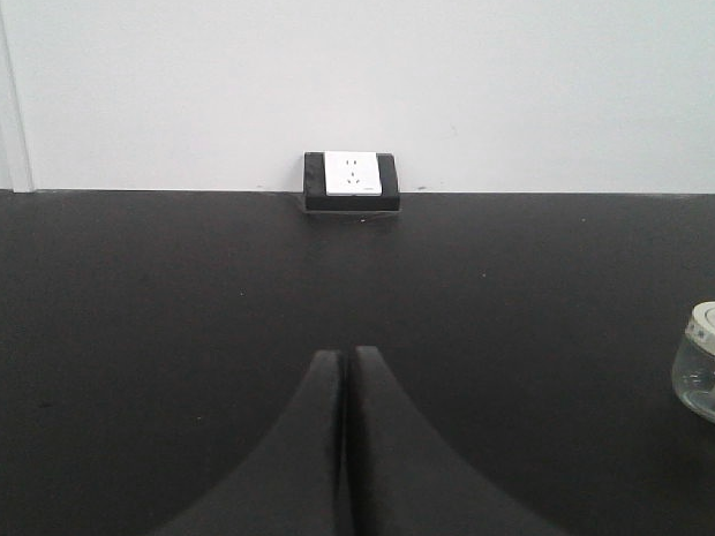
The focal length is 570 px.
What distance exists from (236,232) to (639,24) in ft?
2.27

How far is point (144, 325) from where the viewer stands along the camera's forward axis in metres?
0.57

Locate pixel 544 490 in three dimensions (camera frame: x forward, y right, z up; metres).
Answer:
(0.409, 0.130, -0.155)

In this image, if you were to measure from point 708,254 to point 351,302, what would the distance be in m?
0.52

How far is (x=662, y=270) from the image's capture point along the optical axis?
74.3cm

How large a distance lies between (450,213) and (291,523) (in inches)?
33.16

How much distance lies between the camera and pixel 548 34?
34.30 inches

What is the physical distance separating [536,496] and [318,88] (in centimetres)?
66.1

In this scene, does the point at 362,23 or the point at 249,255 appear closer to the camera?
the point at 249,255

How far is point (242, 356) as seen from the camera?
529 mm

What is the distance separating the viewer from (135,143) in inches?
34.39

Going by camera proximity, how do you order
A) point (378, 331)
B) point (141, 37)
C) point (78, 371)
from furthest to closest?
1. point (141, 37)
2. point (378, 331)
3. point (78, 371)

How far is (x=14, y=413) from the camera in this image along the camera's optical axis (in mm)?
446

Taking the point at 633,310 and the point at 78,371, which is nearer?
the point at 78,371

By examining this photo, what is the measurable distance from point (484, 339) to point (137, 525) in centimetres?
35.1

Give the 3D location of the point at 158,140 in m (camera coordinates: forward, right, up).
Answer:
(0.875, -0.310, 0.199)

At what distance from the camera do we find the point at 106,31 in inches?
31.25

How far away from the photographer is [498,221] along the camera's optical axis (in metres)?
0.86

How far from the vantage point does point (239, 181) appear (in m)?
0.92

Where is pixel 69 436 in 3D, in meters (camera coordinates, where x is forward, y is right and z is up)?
(0.428, -0.214, -0.125)

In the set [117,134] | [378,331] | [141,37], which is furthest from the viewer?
[117,134]

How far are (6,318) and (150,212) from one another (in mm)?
299

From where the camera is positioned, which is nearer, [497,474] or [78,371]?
[497,474]
